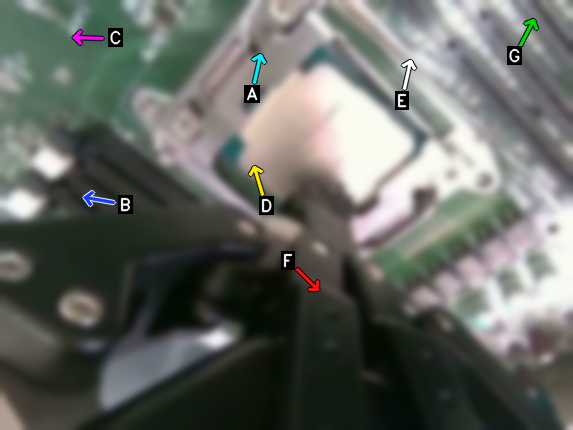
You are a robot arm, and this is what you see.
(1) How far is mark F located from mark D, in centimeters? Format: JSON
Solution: {"result_cm": 7.1}
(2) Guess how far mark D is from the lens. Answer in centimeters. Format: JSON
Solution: {"result_cm": 15.8}
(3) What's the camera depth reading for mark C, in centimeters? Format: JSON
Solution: {"result_cm": 14.9}
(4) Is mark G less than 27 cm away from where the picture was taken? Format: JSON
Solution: {"result": true}
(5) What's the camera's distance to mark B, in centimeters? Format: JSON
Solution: {"result_cm": 17.5}
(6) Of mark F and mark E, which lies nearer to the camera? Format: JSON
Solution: {"result": "mark F"}
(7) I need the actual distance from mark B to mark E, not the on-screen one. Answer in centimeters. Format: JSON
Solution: {"result_cm": 11.7}
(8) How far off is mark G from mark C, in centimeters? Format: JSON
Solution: {"result_cm": 12.9}
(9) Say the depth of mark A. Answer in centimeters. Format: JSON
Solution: {"result_cm": 13.9}
